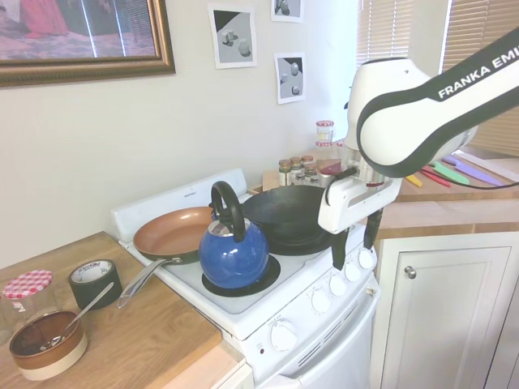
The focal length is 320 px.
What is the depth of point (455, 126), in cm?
31.7
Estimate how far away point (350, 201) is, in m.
0.51
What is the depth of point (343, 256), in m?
0.56
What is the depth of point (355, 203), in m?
0.51
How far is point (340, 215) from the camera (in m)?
0.49
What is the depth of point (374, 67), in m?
0.44
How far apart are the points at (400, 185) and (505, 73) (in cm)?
32.4
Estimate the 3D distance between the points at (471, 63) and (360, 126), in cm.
12.7
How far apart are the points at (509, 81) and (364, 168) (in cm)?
22.7
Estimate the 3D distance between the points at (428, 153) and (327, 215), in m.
0.19
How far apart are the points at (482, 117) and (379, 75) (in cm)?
16.9
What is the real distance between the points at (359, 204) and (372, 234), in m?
0.12
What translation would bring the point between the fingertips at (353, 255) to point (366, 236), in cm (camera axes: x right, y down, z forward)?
2.9, -3.6, 1.3
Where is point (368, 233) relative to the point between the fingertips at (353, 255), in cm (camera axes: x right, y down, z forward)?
3.1, -4.1, 0.8
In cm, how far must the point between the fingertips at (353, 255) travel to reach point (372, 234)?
5.4
